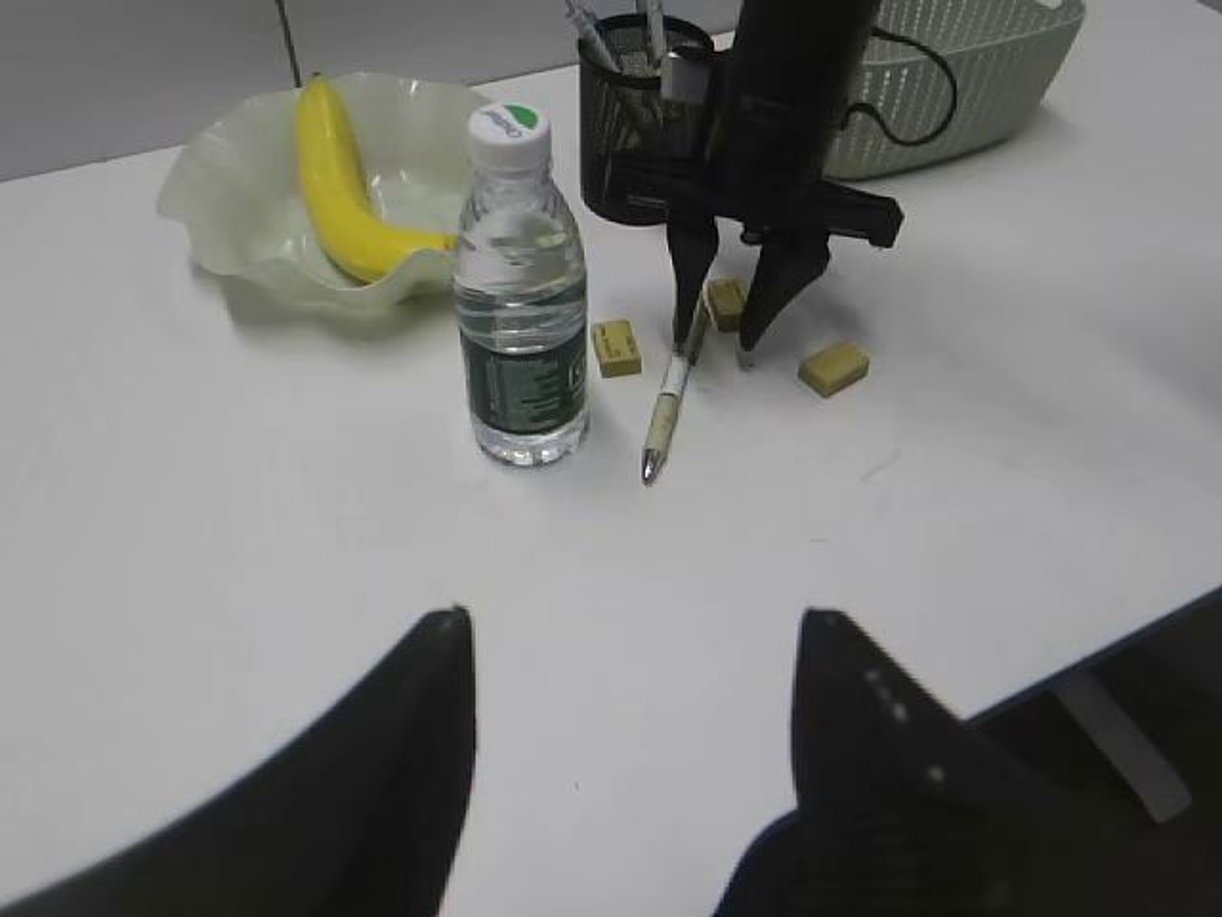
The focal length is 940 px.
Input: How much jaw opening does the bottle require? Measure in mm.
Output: About 54 mm.
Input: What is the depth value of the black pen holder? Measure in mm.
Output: About 552 mm.
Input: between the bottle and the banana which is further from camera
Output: The banana.
